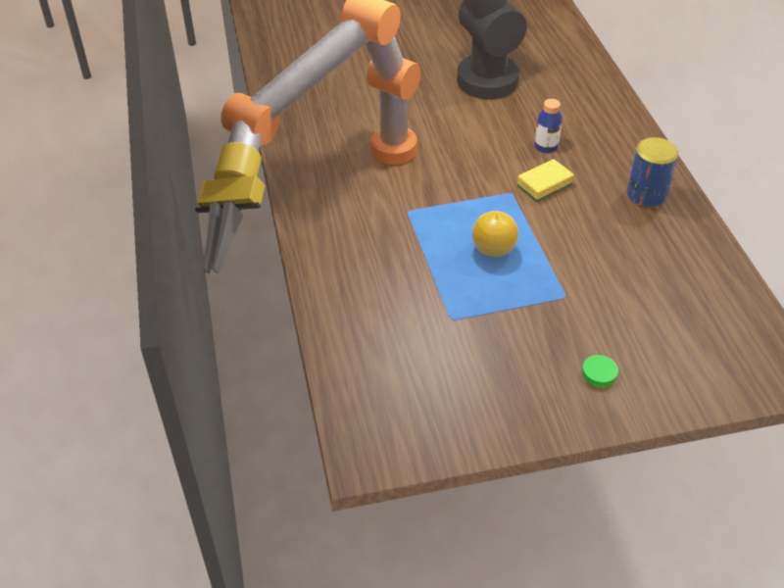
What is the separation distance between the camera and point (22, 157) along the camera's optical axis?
2.910 m

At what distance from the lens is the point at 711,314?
1.588 m

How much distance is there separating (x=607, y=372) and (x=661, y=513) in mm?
714

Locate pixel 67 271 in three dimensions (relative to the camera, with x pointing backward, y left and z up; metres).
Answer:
(-2.571, 0.871, 0.059)

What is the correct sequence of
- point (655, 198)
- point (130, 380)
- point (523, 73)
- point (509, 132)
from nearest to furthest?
1. point (655, 198)
2. point (509, 132)
3. point (523, 73)
4. point (130, 380)

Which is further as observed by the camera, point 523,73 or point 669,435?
point 523,73

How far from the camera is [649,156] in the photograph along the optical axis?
1700 mm

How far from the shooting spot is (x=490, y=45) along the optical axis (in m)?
1.914

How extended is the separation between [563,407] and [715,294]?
0.370 metres

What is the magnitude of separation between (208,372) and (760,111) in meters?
2.065

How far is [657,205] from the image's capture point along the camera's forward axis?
1.765 meters

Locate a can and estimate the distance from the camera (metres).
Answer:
(652, 171), 1.708 metres

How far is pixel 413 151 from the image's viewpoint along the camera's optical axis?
1855 millimetres

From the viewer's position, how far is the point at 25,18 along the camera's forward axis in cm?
346.4

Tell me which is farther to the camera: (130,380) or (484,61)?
(130,380)

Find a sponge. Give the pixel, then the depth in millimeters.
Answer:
[545,180], 1784 millimeters

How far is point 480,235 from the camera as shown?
1639 millimetres

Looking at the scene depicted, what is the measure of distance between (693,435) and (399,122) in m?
0.785

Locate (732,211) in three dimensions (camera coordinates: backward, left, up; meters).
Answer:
(-2.730, -0.970, 0.236)
